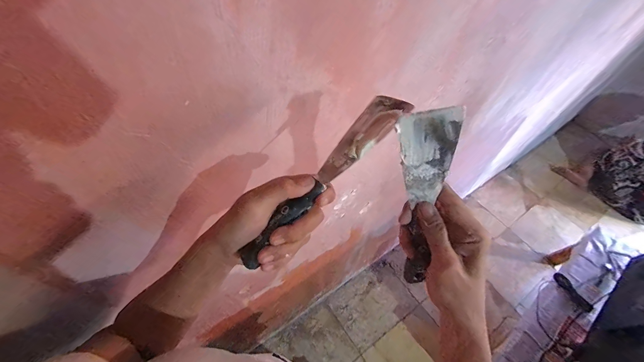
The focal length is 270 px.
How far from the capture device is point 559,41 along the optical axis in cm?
71.1

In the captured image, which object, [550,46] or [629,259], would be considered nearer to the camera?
[550,46]

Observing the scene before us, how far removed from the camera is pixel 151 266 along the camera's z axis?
0.377 meters

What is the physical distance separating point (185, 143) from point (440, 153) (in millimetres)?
230

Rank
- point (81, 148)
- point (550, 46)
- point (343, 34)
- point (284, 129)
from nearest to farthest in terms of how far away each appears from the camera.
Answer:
1. point (81, 148)
2. point (343, 34)
3. point (284, 129)
4. point (550, 46)

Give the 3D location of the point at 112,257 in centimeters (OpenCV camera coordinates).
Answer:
(-23.4, 8.6, 30.5)

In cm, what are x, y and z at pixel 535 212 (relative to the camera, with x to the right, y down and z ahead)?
(143.3, 20.8, 182.6)

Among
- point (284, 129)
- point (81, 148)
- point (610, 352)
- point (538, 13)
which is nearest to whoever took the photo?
point (81, 148)

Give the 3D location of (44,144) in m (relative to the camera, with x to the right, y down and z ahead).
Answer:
(-0.195, -0.025, 0.192)

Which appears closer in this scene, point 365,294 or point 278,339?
point 278,339

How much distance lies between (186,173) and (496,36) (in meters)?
0.562

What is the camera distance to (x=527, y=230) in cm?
179.3

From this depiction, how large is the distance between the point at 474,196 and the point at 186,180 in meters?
2.021

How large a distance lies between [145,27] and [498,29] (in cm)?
54.5

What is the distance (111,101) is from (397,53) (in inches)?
12.54

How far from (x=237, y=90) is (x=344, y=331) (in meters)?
1.395

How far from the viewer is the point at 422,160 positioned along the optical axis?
0.228 m

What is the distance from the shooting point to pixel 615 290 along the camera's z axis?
1089mm

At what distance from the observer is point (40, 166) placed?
0.202 meters

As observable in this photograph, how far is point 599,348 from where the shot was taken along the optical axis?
3.162 feet

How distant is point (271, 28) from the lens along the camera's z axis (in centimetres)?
23.1

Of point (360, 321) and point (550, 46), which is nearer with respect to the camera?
point (550, 46)

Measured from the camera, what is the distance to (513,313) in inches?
55.22
